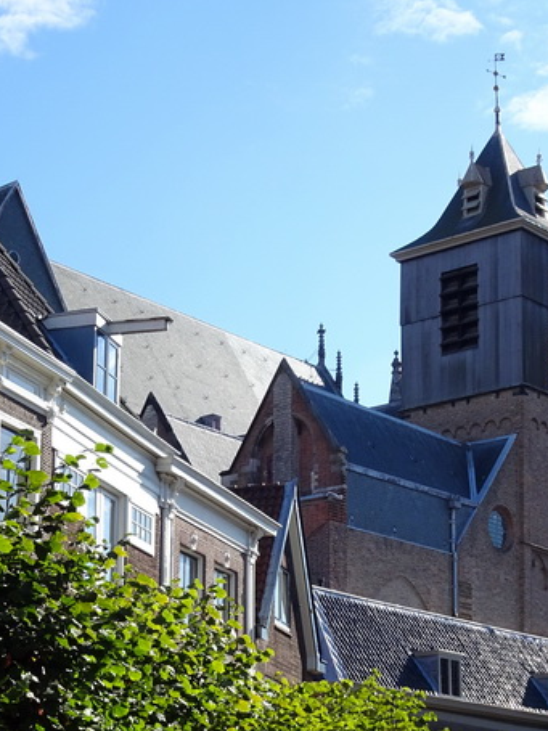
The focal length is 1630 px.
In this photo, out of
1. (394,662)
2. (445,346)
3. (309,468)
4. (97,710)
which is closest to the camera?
(97,710)

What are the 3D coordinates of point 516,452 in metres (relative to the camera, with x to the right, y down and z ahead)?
(10.47, 3.76, 70.53)

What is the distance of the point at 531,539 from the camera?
6878cm

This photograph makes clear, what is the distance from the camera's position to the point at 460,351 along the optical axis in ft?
244

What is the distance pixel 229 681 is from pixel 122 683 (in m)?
3.25

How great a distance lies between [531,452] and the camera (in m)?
70.6

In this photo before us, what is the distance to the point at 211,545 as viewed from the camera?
3125 centimetres

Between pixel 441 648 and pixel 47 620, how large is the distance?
39054 mm

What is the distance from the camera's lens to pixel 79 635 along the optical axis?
1191 cm

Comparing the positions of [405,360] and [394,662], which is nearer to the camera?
[394,662]

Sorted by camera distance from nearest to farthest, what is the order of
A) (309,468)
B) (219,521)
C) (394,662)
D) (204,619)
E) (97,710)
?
(97,710) < (204,619) < (219,521) < (394,662) < (309,468)

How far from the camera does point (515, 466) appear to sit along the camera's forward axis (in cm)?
7022

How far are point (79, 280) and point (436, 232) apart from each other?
55.3ft

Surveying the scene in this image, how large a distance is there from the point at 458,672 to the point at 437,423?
25.6 meters

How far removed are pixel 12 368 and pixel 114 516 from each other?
14.2ft

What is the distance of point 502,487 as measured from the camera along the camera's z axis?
227ft

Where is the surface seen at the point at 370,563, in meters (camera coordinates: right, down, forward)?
(3.58, 7.33, 60.16)

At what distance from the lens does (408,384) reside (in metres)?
75.7

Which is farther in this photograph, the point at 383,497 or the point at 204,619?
the point at 383,497

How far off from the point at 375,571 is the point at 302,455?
5.25m

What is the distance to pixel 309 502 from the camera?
197 feet

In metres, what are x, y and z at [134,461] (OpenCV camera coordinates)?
(-2.36, 1.63, 27.48)

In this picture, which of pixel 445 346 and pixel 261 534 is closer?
pixel 261 534
